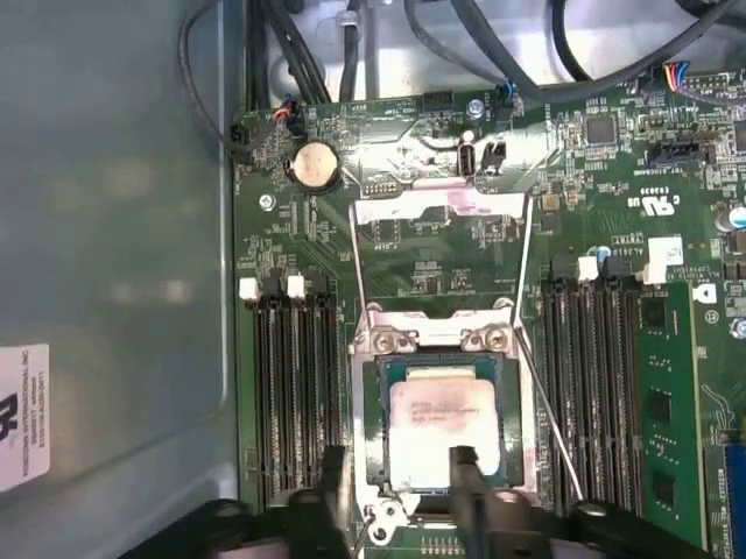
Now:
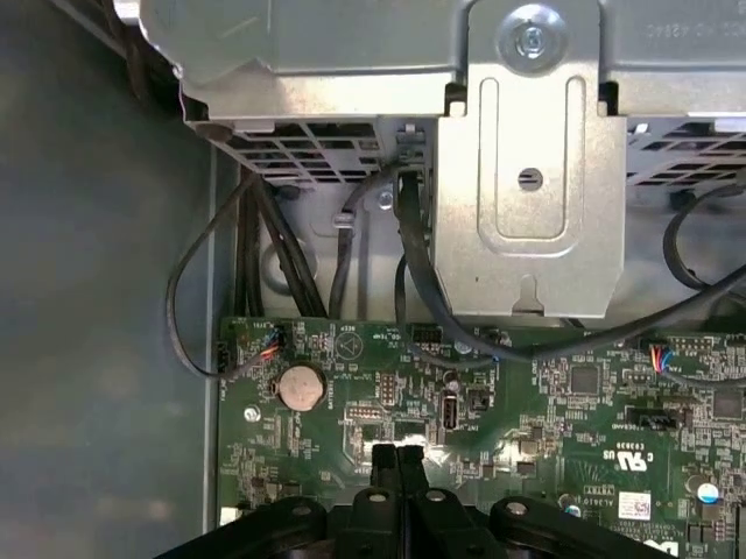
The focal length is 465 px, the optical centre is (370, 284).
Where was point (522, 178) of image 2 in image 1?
out of view
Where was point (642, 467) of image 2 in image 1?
[670, 211]
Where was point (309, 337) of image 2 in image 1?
[321, 121]
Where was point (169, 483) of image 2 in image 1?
[186, 233]
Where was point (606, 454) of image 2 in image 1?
[631, 202]
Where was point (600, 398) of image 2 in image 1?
[619, 146]
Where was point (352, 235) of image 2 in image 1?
[358, 37]
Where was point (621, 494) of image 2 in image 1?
[651, 241]
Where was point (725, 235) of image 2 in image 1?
out of view
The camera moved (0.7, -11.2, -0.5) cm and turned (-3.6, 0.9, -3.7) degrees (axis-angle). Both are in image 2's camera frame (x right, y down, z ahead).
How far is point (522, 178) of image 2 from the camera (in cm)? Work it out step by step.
In image 1: out of view, so can't triangulate
Depth by eye ≈ 12.1 cm
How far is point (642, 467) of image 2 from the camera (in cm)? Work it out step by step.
In image 1: (670, 211)
Lens distortion: small
Corrected for the turn = (670, 211) rotated by (3.6, -0.9, 3.7) degrees = (668, 201)
Parallax in y = 201 - 467 = -266 px
Pixels from centre = 201 - 284 = -83 px
Depth = (focal length * move down - pixels from centre * move ahead) / parallax = (465 * (-11.2) - (-83) * (-0.5)) / (-266) = (-5208 - 41.5) / (-266) = -5249.5 / (-266) = 19.7 cm
